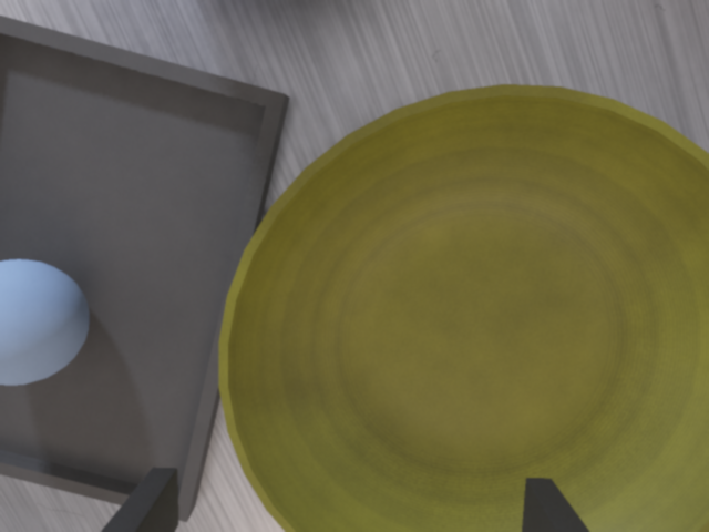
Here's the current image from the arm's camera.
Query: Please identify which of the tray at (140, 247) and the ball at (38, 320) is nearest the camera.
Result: the ball
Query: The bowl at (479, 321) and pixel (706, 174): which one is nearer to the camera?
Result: pixel (706, 174)
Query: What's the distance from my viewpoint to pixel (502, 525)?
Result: about 193 mm
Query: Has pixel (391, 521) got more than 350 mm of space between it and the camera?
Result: no
